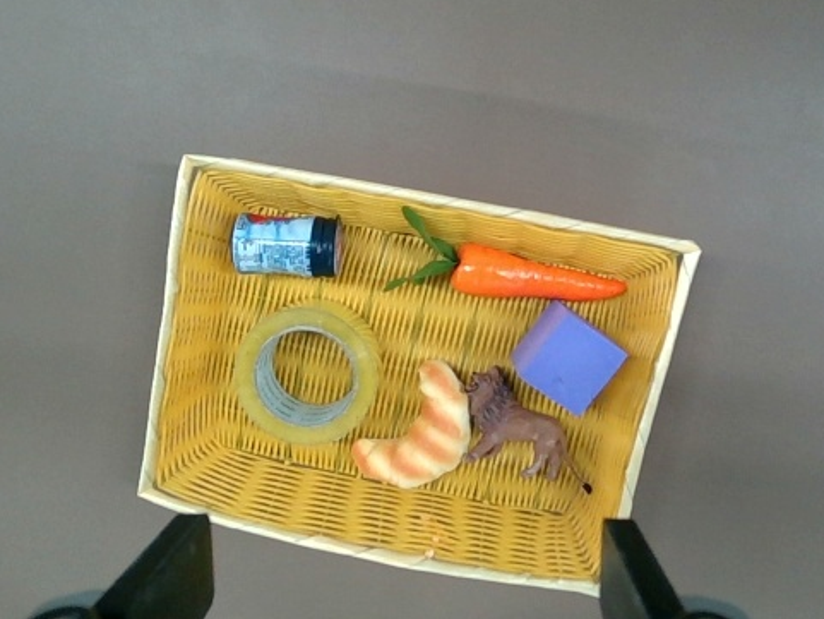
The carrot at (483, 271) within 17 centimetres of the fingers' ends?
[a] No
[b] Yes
a
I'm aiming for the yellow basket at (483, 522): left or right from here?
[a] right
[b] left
a
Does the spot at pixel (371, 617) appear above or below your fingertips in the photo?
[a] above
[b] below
b
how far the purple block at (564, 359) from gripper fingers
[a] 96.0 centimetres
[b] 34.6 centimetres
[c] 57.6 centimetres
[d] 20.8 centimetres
b
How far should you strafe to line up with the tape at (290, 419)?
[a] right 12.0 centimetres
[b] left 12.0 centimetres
b
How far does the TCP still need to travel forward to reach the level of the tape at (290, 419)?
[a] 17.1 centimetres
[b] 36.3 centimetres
b
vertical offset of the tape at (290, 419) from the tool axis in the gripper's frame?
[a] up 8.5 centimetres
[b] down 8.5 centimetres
b
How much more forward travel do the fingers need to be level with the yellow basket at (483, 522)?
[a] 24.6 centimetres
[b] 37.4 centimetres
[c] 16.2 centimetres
b
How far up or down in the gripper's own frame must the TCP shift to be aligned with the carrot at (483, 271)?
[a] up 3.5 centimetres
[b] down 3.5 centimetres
a
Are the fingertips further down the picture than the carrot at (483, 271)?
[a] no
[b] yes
b
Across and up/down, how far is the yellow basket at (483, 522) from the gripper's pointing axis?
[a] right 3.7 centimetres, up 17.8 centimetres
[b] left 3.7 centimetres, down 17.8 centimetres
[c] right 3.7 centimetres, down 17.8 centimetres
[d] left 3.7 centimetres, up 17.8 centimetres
c
